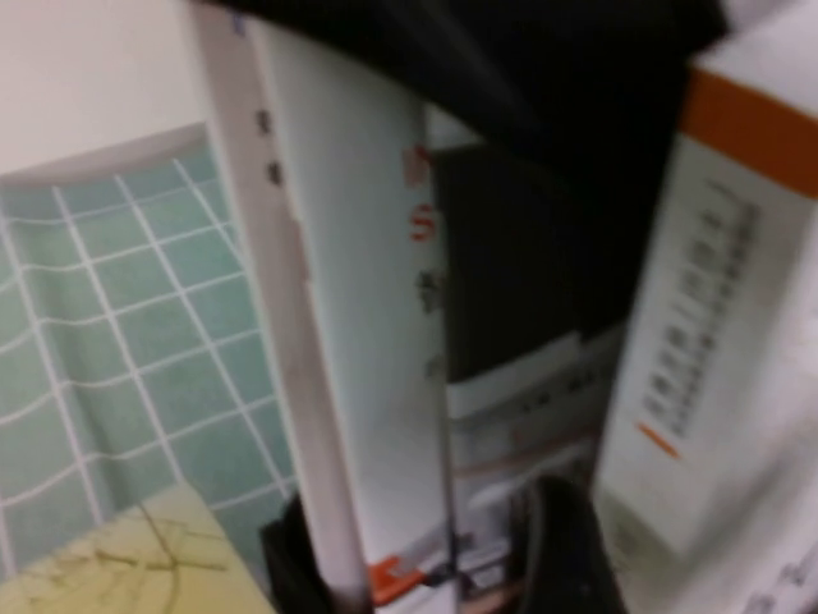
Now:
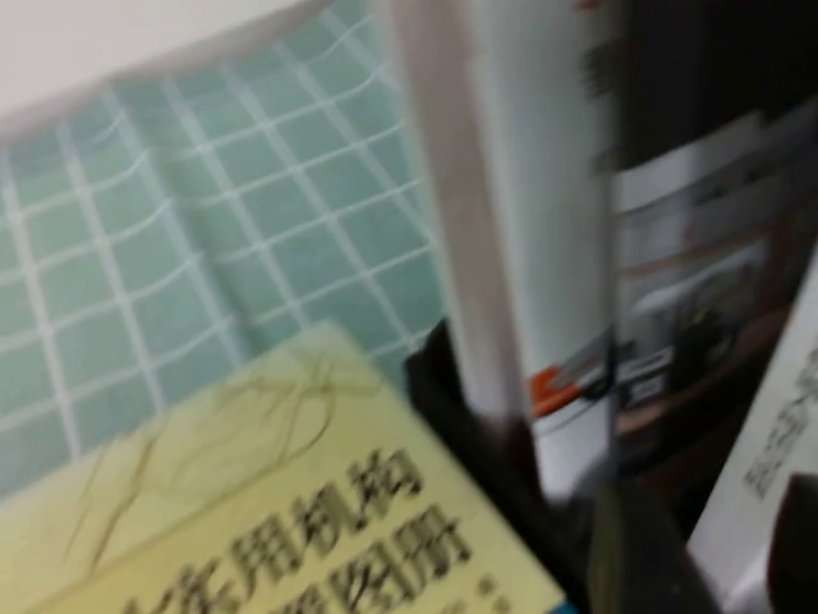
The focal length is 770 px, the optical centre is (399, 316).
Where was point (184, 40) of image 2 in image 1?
[78, 151]
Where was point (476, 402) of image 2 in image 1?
[331, 581]
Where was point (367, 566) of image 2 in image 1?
out of view
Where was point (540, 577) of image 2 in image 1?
out of view
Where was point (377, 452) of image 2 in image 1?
out of view
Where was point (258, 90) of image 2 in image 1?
[150, 208]
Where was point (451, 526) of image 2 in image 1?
out of view
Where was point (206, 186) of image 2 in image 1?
[84, 306]
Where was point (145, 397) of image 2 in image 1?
out of view
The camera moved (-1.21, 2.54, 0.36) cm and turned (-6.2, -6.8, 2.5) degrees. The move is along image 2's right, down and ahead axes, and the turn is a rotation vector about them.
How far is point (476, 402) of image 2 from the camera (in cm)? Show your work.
In image 1: (331, 581)
Lens distortion: small
With the camera's turn undone = (331, 581) rotated by (6.2, 6.8, -2.5) degrees = (433, 491)
Disparity in y = 491 - 402 = 89 px
Pixels from centre = 491 - 316 = 175 px
Depth = (focal length * move down - pixels from centre * move ahead) / disparity = (770 * 2.54 - 175 * 0.36) / 89 = (1955.8 - 63) / 89 = 1892.8 / 89 = 21.3 cm
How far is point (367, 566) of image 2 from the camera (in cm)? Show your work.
In image 1: out of view, so can't triangulate
Depth by eye ~ 19.2 cm
